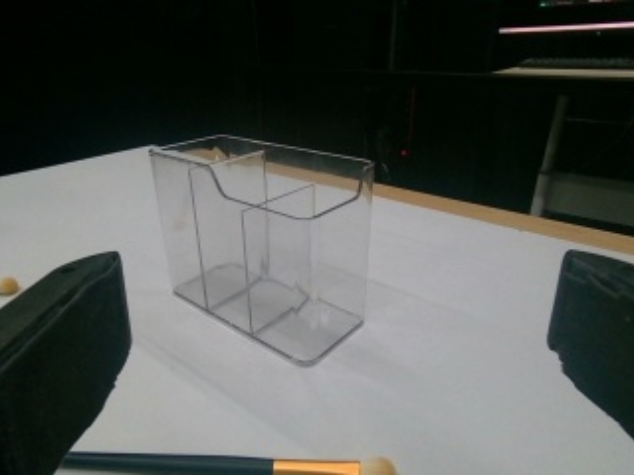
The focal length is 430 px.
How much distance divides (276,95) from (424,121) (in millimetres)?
806

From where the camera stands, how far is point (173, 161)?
9.60 inches

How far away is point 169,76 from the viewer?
1270 mm

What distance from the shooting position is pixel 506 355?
9.60 inches

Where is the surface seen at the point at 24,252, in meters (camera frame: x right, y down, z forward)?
(-0.251, 0.013, 0.357)

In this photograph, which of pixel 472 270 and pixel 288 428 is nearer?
pixel 288 428

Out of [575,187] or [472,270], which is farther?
[575,187]

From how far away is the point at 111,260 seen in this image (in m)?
0.080

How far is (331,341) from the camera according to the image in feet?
0.800

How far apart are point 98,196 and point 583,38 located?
153.9 cm

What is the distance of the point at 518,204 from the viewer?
1.744 meters

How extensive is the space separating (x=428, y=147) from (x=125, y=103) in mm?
1357

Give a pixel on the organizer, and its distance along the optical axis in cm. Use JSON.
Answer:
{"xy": [266, 246], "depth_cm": 21.6}

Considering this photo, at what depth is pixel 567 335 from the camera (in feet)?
0.283

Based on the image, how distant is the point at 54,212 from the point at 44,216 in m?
0.013

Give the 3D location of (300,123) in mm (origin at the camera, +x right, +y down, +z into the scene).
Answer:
(-73, -485, 1831)

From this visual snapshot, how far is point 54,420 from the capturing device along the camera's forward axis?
6.1 cm

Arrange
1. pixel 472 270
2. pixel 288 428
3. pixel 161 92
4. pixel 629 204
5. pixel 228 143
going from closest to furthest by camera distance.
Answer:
pixel 288 428 < pixel 228 143 < pixel 472 270 < pixel 161 92 < pixel 629 204
